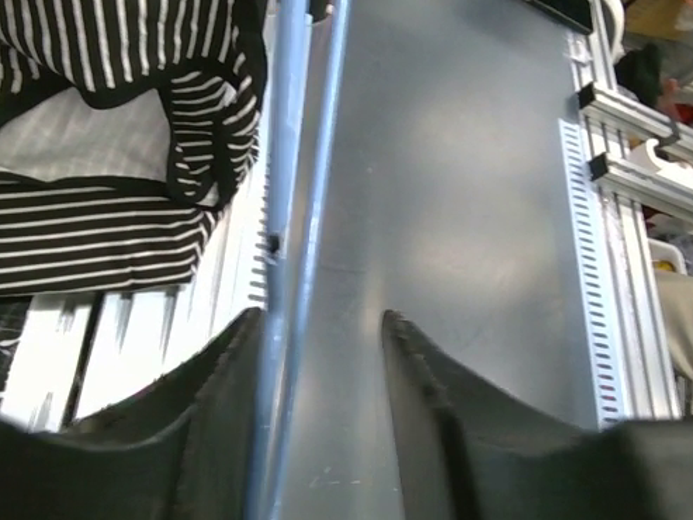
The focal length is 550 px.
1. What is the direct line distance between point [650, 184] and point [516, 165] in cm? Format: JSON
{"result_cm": 19.8}
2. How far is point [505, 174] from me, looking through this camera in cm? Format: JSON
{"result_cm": 60.4}
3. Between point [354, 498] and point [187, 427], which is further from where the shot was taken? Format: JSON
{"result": "point [354, 498]"}
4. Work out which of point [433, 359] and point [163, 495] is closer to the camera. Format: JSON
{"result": "point [163, 495]"}
